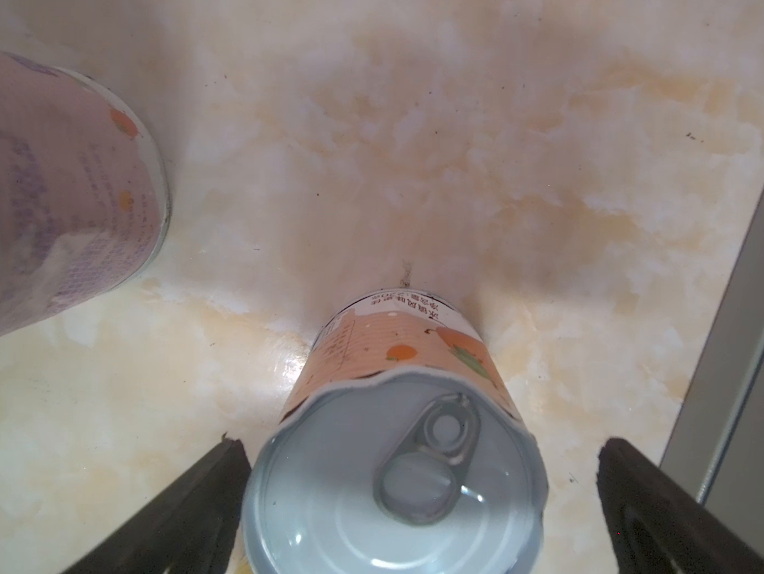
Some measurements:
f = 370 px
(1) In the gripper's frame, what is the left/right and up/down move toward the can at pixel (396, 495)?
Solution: Left 0.5 cm; down 0.3 cm
